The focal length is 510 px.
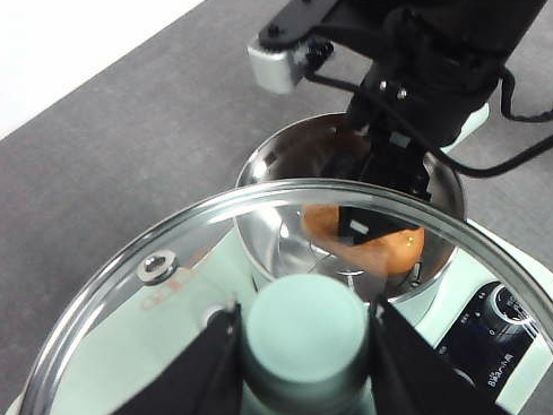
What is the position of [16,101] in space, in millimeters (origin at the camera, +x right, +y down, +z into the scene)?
(-287, -118, 586)

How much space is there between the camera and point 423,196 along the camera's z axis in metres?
0.327

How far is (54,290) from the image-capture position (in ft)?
1.606

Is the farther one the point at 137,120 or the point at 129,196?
the point at 137,120

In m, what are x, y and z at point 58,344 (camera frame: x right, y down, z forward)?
(-0.065, 0.041, 0.160)

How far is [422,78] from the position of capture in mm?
261

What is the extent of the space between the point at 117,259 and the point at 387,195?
98 millimetres

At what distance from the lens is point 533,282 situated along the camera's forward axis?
159mm

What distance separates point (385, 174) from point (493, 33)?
106 mm

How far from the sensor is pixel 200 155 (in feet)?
1.830

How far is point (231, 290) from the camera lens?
291 mm

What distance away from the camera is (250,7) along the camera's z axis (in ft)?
2.246

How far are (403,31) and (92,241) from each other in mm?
378

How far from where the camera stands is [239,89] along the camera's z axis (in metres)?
0.605

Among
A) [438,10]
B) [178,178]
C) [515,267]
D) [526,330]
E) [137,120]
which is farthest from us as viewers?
[137,120]

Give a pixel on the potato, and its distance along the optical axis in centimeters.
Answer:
(382, 243), 31.5 centimeters

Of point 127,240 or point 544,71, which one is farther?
point 544,71

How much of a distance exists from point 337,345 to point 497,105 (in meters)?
0.532
